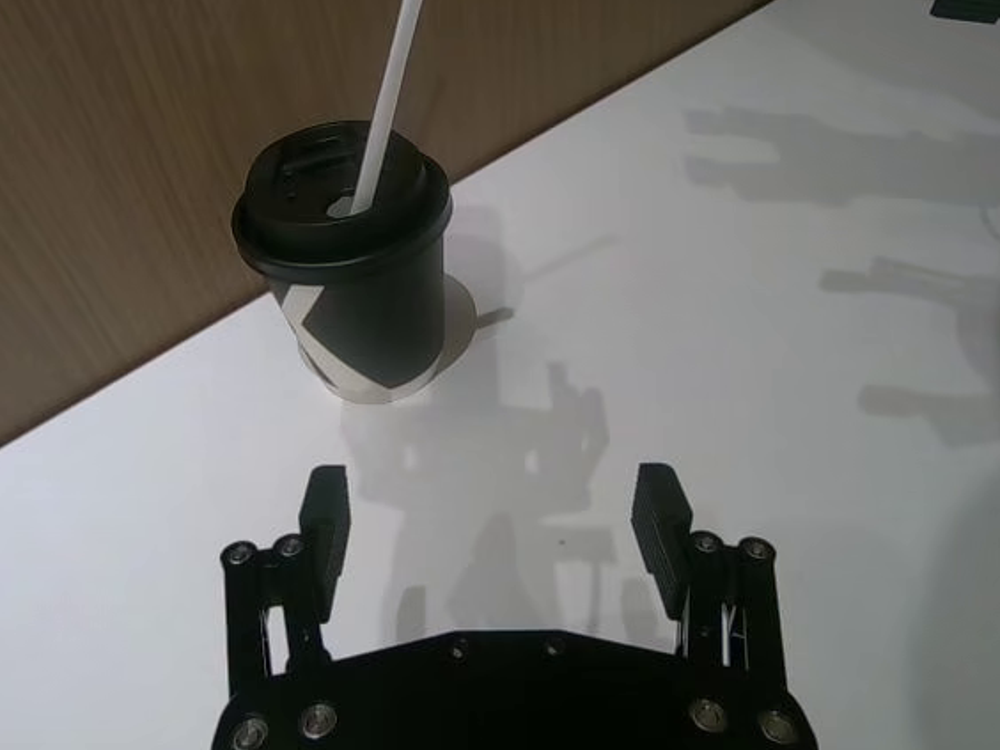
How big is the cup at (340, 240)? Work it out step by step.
Actual span ≈ 12.0 cm
Opposite edges: (332, 391), (347, 122)
Apparent span = √((347 - 332)² + (391 - 122)²) = 269 px
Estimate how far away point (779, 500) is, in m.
0.28
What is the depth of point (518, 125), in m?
0.48
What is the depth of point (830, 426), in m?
0.30
